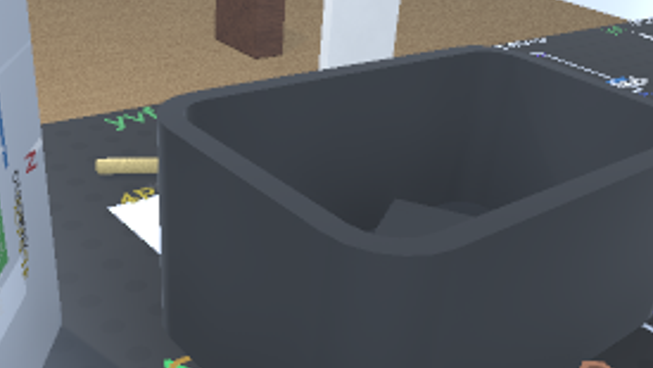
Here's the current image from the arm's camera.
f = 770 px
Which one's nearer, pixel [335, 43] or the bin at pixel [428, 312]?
the bin at pixel [428, 312]
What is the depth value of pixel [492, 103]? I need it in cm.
26.8 centimeters
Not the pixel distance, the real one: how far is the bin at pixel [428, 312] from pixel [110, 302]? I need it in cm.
10.8 centimeters
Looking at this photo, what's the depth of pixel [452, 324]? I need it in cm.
15.0 centimeters
